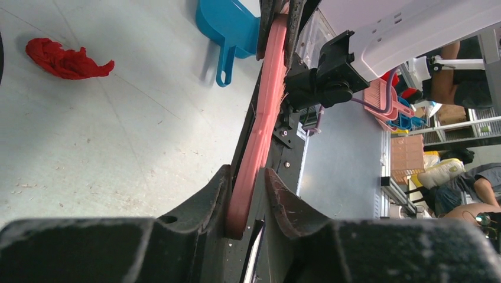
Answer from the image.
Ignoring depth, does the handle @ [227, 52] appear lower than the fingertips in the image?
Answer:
No
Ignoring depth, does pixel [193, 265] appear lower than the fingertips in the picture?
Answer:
Yes
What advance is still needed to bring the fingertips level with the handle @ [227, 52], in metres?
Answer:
~0.253 m
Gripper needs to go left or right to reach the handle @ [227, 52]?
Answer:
Left
